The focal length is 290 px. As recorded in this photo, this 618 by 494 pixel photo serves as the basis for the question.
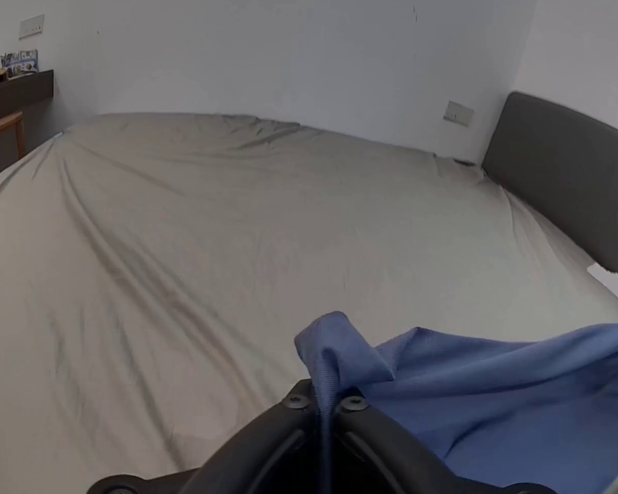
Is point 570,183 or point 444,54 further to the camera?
point 444,54

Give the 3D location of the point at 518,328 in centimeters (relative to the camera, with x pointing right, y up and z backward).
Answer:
(34.2, -13.3, -38.0)

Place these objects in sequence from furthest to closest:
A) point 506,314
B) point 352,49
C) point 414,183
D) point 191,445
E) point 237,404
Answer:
point 352,49, point 414,183, point 506,314, point 237,404, point 191,445

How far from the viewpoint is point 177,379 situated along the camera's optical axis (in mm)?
243

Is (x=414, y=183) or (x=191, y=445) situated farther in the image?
(x=414, y=183)

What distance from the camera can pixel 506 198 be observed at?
1.020 meters

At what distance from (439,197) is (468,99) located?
0.854 meters

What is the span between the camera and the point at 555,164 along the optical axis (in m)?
0.926

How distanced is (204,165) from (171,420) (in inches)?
22.92

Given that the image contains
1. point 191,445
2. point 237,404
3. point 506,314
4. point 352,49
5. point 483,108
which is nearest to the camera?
point 191,445

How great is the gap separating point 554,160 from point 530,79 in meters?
0.521

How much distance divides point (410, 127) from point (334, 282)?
1.198m

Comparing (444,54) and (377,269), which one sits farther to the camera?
(444,54)

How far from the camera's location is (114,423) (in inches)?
7.43

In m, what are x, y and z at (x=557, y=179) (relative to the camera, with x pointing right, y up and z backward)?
(1.058, 0.302, -0.922)

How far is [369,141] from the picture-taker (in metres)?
1.219

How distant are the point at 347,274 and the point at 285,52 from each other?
1060 millimetres

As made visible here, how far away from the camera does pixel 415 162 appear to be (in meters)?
1.082

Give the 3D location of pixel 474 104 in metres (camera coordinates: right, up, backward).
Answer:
(0.851, 0.760, -1.239)

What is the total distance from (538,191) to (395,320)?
1.191 m

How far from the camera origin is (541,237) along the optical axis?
29.81 inches

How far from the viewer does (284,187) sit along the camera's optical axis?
0.631 m

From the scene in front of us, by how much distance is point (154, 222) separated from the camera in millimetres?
439
